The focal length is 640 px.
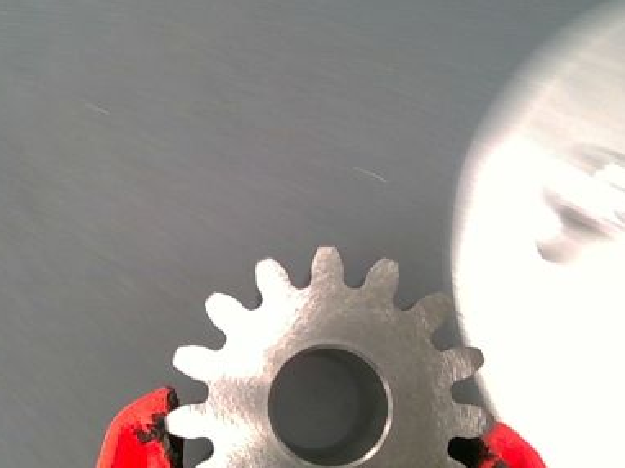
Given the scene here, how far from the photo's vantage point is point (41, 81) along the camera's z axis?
13.7 centimetres

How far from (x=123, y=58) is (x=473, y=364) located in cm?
10.1

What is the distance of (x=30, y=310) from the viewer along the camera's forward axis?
126 millimetres

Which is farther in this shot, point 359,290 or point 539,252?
point 539,252

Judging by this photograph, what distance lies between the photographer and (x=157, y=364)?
126mm

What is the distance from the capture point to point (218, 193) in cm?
13.3

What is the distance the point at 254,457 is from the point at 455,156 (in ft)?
0.274

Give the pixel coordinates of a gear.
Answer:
(329, 406)

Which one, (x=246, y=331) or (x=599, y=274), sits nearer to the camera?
(x=246, y=331)

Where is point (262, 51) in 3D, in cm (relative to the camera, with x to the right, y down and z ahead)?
(-1.1, -4.0, 14.1)

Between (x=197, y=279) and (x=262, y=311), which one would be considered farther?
(x=197, y=279)

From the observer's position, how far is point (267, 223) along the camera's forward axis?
0.435 feet

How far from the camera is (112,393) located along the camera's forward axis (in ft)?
0.407

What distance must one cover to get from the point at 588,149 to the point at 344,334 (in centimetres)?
7.9

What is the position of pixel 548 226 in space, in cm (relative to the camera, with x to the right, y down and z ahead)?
(4.6, -0.1, 13.0)

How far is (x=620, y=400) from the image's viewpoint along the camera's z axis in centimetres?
12.4

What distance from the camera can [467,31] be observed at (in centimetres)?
14.4

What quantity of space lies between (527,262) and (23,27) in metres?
0.119
